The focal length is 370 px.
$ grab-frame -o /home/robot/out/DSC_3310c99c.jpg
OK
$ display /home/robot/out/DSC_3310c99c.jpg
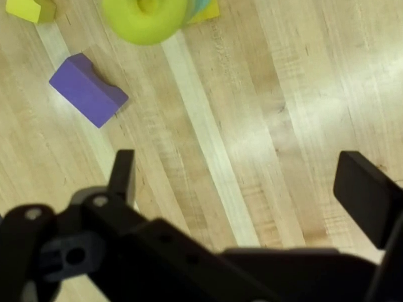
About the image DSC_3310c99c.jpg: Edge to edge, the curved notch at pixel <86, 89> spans 42 mm.
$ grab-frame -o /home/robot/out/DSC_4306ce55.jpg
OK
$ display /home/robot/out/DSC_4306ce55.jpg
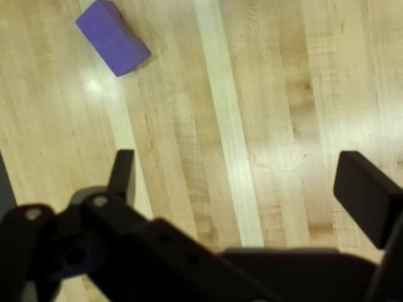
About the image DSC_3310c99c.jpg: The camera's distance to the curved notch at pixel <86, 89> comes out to 391 mm.
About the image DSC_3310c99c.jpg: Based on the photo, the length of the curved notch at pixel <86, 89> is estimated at 76 mm.
